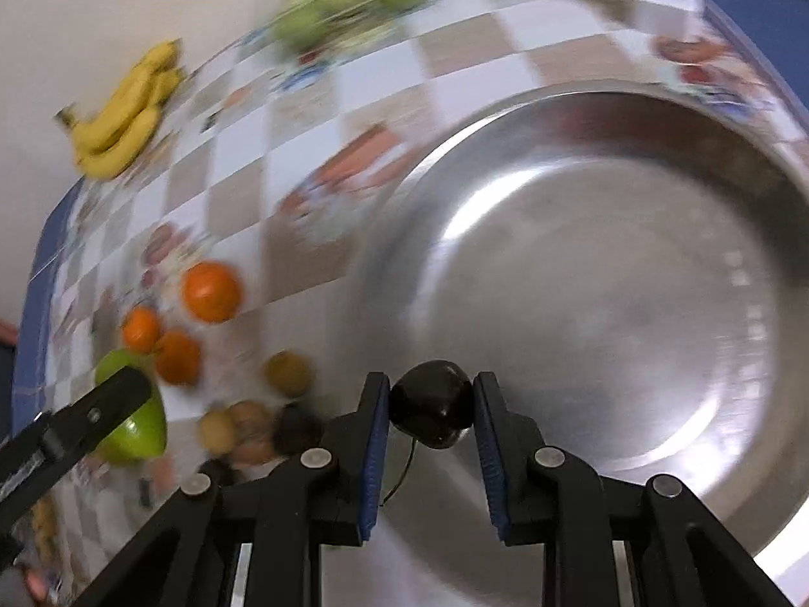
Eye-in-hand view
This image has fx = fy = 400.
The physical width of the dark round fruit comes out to 2.6 centimetres.
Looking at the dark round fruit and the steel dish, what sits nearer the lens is the dark round fruit.
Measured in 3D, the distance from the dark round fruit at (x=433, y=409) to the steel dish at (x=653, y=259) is 12.2 centimetres.
